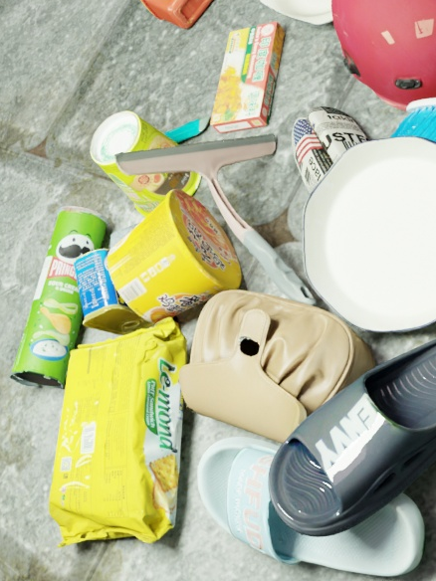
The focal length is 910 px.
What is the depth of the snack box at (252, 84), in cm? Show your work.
Endpoints: (259, 24), (235, 131)
Real size ≈ 14.9 cm
Apparent size = √((259 − 235)² + (131 − 24)²) = 110 px
Depth = focal length × real size ÷ apparent size = 910 × 14.9 ÷ 110 = 123.3 cm
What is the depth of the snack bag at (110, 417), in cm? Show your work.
Endpoints: (163, 318), (150, 542)
Real size ≈ 25.4 cm
Apparent size = √((163 − 150)² + (542 − 318)²) = 224 px
Depth = focal length × real size ÷ apparent size = 910 × 25.4 ÷ 224 = 103.2 cm
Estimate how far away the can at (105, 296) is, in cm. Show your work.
Endpoints: (83, 254), (125, 334)
Real size ≈ 11.0 cm
Apparent size = √((125 − 83)² + (334 − 254)²) = 90 px
Depth = focal length × real size ÷ apparent size = 910 × 11.0 ÷ 90 = 111.2 cm
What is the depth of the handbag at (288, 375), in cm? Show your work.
Endpoints: (202, 309), (372, 367)
Real size ≈ 18.9 cm
Apparent size = √((372 − 202)² + (367 − 309)²) = 180 px
Depth = focal length × real size ÷ apparent size = 910 × 18.9 ÷ 180 = 95.5 cm
